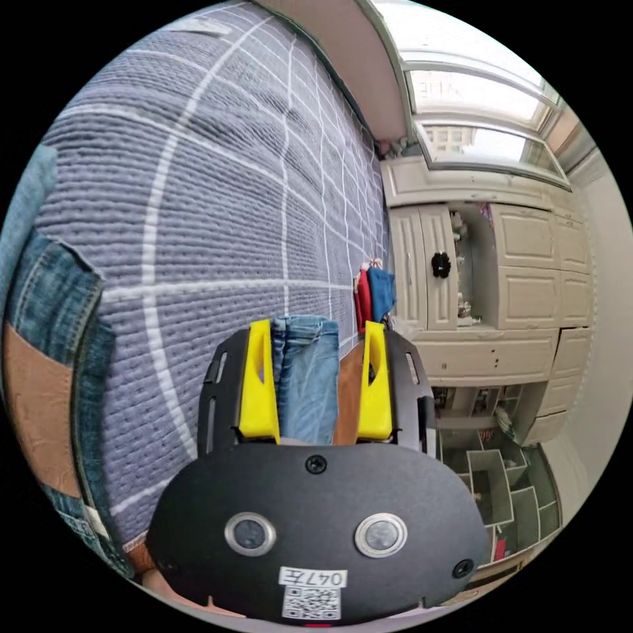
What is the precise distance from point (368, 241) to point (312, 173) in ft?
2.27

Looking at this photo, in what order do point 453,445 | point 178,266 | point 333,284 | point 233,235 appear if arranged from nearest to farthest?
point 178,266
point 233,235
point 333,284
point 453,445

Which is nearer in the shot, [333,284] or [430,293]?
[333,284]

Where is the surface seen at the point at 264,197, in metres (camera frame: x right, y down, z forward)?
(-0.090, -0.206, 0.261)

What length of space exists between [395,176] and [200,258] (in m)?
2.01

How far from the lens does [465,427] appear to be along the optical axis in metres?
1.96

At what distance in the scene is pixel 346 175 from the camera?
27.12 inches

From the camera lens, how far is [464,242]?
5.999 feet

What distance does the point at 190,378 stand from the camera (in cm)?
16.6

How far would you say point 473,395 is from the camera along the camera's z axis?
1907 mm

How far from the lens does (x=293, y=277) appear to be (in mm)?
353

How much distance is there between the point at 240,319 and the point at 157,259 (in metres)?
0.13

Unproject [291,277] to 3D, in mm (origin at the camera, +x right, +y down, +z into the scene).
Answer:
(-51, -83, 346)

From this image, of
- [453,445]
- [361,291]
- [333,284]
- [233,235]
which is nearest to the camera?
[233,235]

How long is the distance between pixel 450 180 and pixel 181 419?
7.074 ft

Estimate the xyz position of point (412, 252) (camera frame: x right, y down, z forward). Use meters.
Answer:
(0.875, -0.638, 1.531)

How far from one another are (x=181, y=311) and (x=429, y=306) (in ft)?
5.98

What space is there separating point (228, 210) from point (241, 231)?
3.5 centimetres

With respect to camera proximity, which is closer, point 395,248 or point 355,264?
point 355,264

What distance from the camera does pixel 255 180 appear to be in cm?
23.8

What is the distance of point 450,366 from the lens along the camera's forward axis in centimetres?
152.6

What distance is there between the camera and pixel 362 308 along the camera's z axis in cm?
77.6

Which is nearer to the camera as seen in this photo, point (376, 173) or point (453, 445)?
point (376, 173)
